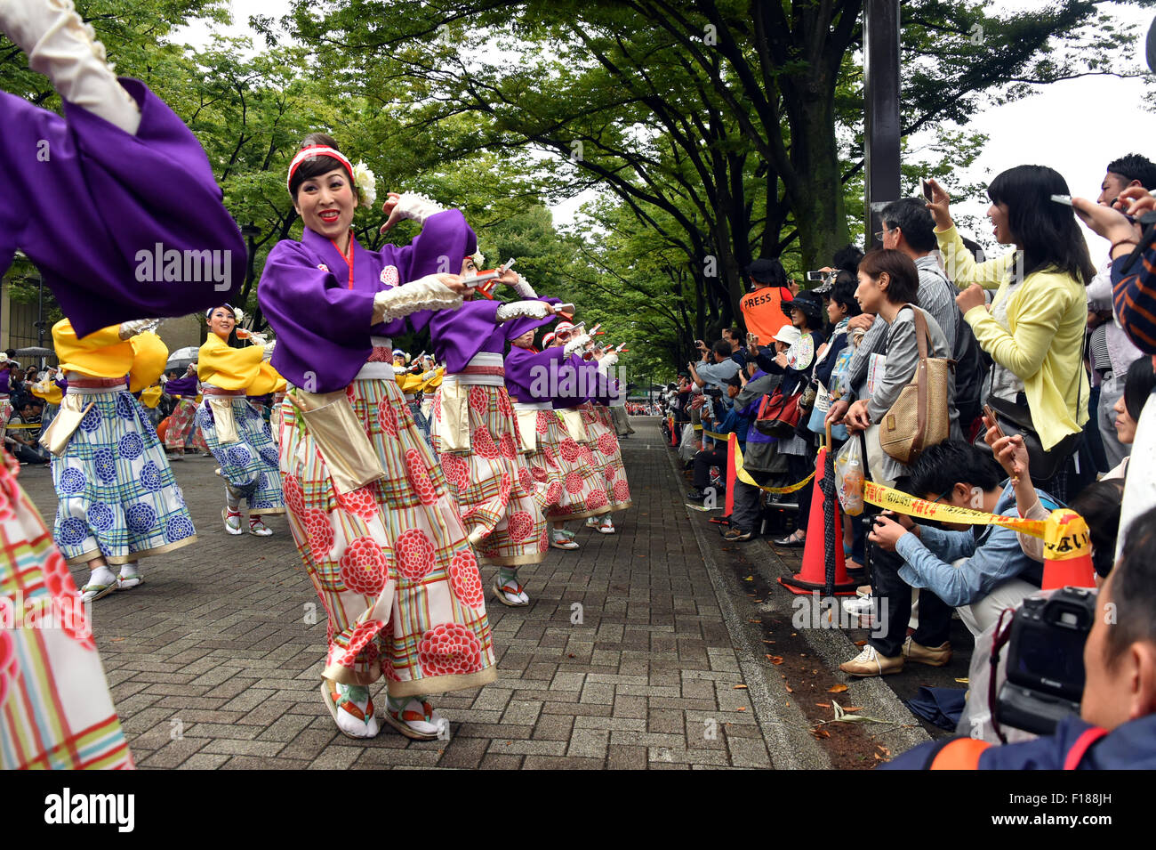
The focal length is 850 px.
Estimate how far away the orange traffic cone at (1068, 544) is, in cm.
258.6
